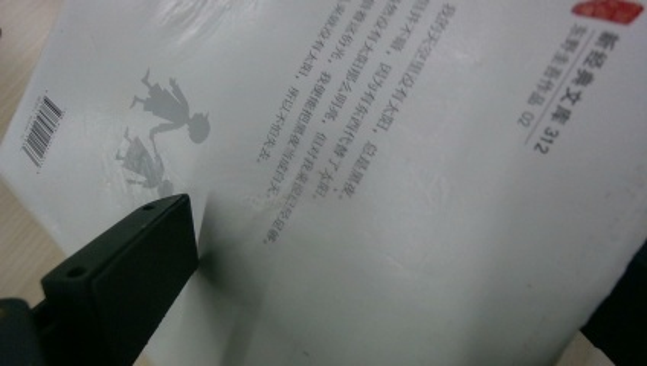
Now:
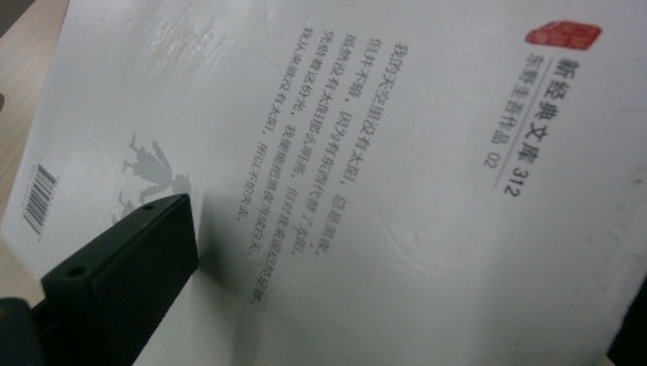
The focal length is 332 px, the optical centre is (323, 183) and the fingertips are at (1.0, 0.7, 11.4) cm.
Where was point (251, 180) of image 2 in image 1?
[277, 123]
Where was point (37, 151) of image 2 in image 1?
[44, 81]
